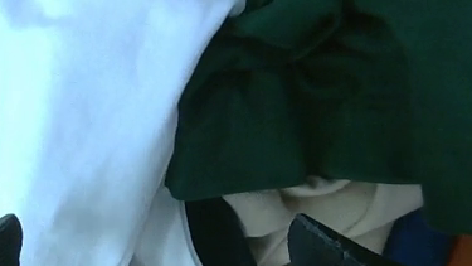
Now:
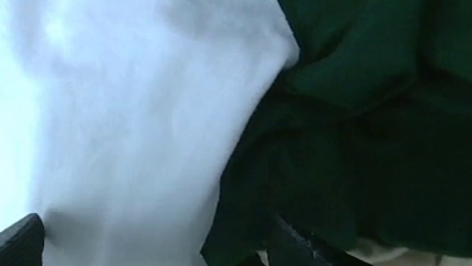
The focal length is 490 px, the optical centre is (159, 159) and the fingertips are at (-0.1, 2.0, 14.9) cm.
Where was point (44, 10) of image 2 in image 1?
out of view
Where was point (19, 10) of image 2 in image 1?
out of view
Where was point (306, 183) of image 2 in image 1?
[255, 118]
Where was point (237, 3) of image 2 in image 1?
out of view
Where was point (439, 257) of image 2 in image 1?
[375, 186]
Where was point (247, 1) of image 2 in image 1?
out of view
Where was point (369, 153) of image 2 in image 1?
[309, 92]
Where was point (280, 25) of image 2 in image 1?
out of view
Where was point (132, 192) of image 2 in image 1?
[103, 124]
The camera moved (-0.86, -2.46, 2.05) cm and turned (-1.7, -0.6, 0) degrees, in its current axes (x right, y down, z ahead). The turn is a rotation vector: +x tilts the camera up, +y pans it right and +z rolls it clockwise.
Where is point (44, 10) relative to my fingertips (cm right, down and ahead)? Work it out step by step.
Match in image 1: out of view, so can't triangulate
Estimated depth ≈ 14.9 cm
Right of the camera = (x − centre x) × depth / focal length = (44 − 159) × 14.9 / 490 = -3.5 cm
Down from the camera = (y − centre y) × depth / focal length = (10 − 159) × 14.9 / 490 = -4.5 cm
From the fingertips = (right, down, depth) − fingertips = (-3.5, -4.5, 14.9) − (-0.1, 2.0, 14.9) = (-3.4, -6.5, 0.0) cm
Between the fingers? no
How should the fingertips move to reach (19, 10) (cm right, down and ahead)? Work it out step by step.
Match in image 1: out of view, so can't triangulate
Estimated depth ≈ 15.2 cm
Right of the camera = (x − centre x) × depth / focal length = (19 − 159) × 15.2 / 490 = -4.3 cm
Down from the camera = (y − centre y) × depth / focal length = (10 − 159) × 15.2 / 490 = -4.6 cm
From the fingertips = (right, down, depth) − fingertips = (-4.3, -4.6, 15.2) − (-0.1, 2.0, 14.9) = (-4.2, -6.6, 0.3) cm
Between the fingers? no
